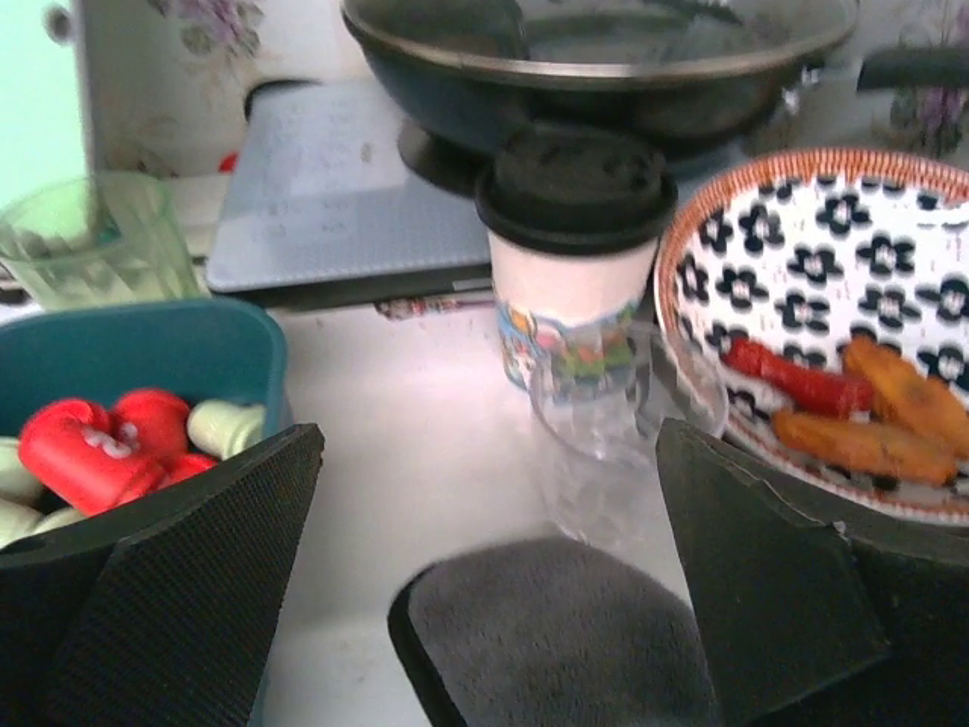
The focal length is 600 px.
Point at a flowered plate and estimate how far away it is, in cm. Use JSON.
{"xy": [798, 253], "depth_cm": 32.2}
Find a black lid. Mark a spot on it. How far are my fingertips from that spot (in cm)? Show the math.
Where the fingertips would meet: pixel (466, 439), depth ≈ 14.9 cm
Black lid: pixel (567, 190), depth ≈ 23.7 cm
Forward = object depth − fingertip depth = 23.7 − 14.9 = 8.8 cm
Right of the fingertips ≈ 3.7 cm
Down from the fingertips ≈ -8.8 cm
Total distance = √(forward² + right² + down²) = √(8.8² + 3.7² + (-8.8)²) = 13.0 cm
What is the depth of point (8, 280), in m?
0.379
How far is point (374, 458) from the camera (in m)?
0.299
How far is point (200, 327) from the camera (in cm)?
29.4
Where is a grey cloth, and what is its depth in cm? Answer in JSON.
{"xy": [542, 632], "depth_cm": 18.4}
